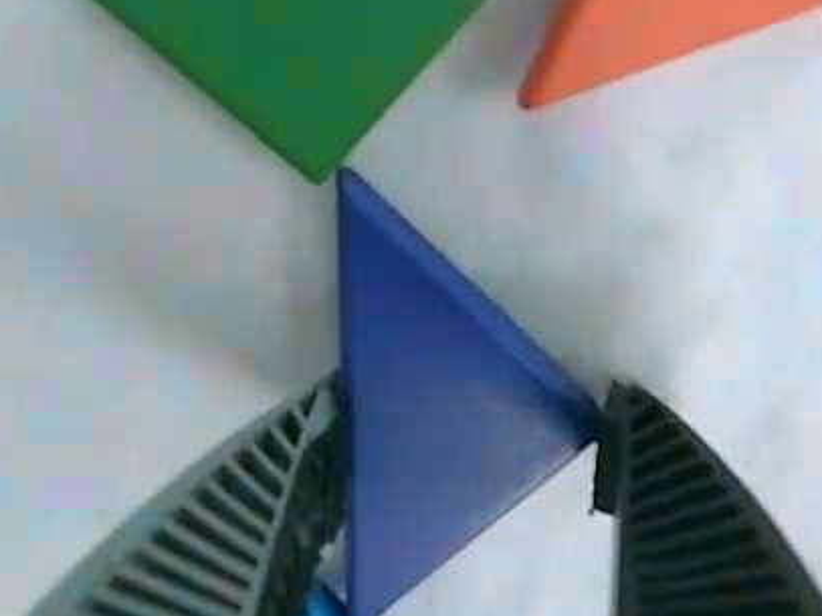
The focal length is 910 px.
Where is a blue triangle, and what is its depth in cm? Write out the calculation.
Pixel: (467, 417)
Endpoints: (346, 399), (584, 392)
Span in pixels = √((584 - 346)² + (399 - 392)²) = 238 px
True span ≈ 3.0 cm
Depth = focal length × true span / span in pixels = 910 × 3.0 / 238 = 11.5 cm
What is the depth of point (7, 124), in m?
0.11
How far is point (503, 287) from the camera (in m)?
0.12
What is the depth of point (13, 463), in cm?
12.6
